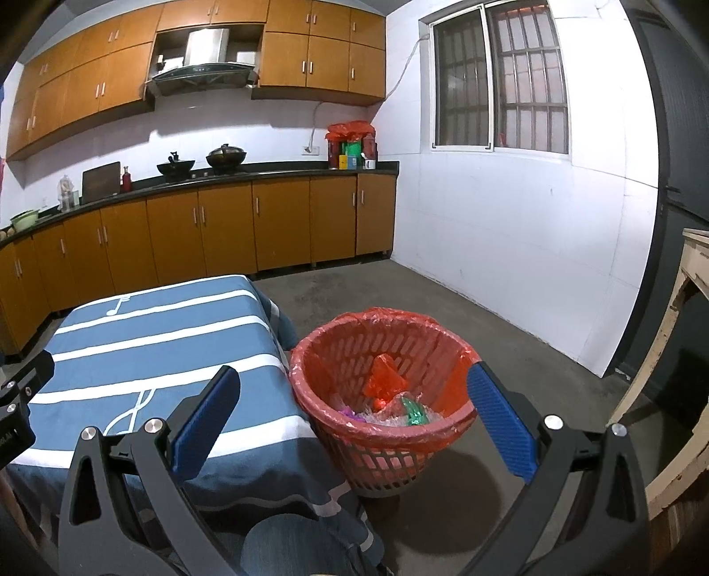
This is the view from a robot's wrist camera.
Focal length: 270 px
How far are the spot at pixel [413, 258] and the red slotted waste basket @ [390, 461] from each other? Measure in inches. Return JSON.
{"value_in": 77.6}
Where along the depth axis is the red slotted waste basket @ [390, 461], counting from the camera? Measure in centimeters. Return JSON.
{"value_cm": 30.9}
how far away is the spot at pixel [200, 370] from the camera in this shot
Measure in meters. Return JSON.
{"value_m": 0.338}
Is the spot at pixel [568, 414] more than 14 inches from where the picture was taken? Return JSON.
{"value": true}
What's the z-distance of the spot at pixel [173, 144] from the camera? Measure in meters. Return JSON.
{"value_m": 1.668}
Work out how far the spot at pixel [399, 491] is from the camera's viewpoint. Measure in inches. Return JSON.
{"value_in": 15.3}
